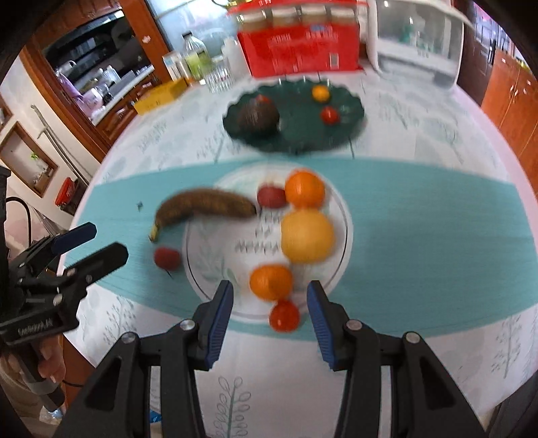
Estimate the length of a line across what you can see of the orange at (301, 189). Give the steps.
Real size: about 4.3 cm
Edge pixels: (284, 189), (324, 189)
Size in the image = 324 - 284 = 40 px
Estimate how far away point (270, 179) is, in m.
0.265
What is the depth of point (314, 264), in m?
0.205
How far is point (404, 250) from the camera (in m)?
0.188
